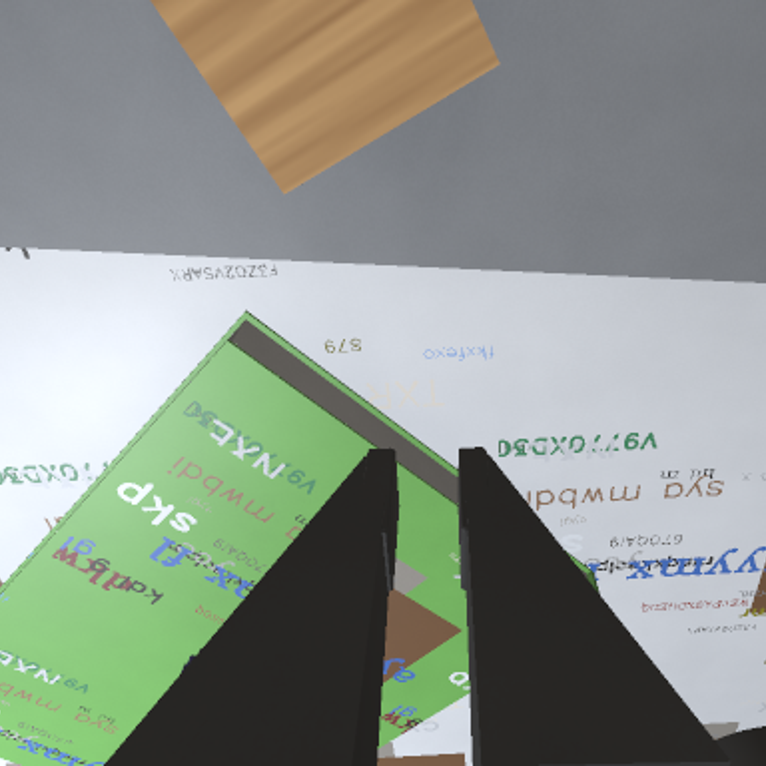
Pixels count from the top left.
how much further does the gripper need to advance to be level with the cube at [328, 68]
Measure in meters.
0.016 m
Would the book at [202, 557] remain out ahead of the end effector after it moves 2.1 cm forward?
yes
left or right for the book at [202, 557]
left
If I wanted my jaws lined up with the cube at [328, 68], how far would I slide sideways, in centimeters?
left by 1.5 cm
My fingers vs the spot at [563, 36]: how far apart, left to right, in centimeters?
right by 3.3 cm
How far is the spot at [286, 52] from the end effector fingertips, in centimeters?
8.9 cm
